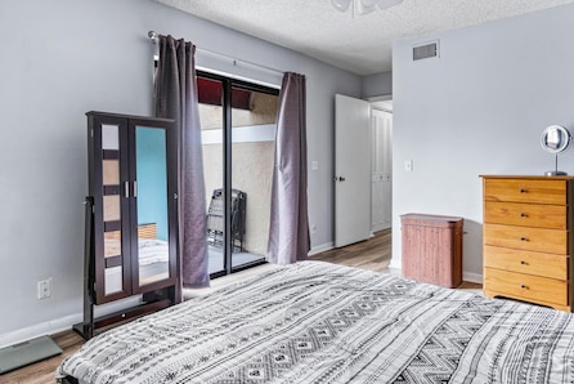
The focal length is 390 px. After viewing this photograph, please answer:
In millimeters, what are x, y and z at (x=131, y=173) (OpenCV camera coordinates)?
(-1099, -138, 2740)

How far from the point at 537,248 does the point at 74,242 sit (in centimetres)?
346

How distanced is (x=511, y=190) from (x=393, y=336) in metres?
2.25

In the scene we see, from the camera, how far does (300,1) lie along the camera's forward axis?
316 centimetres

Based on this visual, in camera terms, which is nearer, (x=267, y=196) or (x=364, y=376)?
(x=364, y=376)

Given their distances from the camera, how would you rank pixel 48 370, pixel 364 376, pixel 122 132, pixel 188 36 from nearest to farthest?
pixel 364 376 < pixel 48 370 < pixel 122 132 < pixel 188 36

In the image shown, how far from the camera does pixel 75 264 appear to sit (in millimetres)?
2824

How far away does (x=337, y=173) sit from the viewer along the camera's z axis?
17.0 ft

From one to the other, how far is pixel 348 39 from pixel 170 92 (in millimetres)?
2053

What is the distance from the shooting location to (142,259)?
288cm

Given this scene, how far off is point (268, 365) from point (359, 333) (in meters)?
0.38

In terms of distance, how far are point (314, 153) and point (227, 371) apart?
3926 millimetres

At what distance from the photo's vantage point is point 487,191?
125 inches

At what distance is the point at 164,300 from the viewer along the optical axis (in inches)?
122

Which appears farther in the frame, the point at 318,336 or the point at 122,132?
the point at 122,132

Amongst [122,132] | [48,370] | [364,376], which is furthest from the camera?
[122,132]

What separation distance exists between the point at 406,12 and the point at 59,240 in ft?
11.0

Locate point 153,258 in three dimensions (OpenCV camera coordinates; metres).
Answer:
(-1.00, 0.49, 2.96)

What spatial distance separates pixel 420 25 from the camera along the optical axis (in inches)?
144

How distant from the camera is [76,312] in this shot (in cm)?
285

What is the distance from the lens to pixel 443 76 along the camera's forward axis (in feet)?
12.8

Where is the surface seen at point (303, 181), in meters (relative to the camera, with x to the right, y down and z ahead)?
(0.19, -0.14, 4.55)
